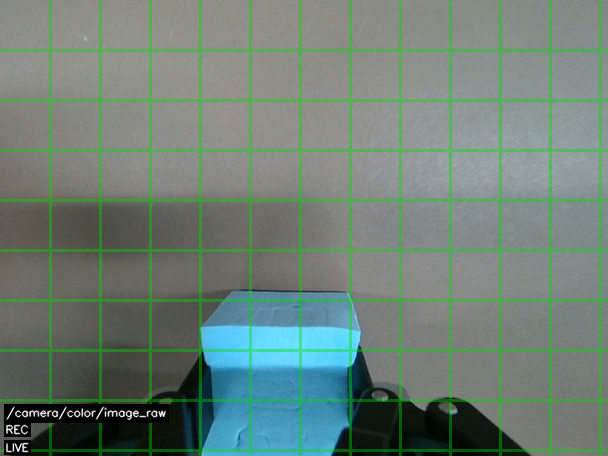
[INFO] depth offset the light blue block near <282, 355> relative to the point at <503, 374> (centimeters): -6.2
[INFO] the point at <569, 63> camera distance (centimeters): 18.1
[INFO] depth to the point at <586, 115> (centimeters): 18.3
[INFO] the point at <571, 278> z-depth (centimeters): 19.0
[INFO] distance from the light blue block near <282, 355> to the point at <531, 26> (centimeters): 19.5
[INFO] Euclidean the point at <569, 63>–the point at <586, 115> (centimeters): 2.7
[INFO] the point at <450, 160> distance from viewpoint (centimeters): 18.8
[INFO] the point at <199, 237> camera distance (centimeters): 19.7
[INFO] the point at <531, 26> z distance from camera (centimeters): 18.0
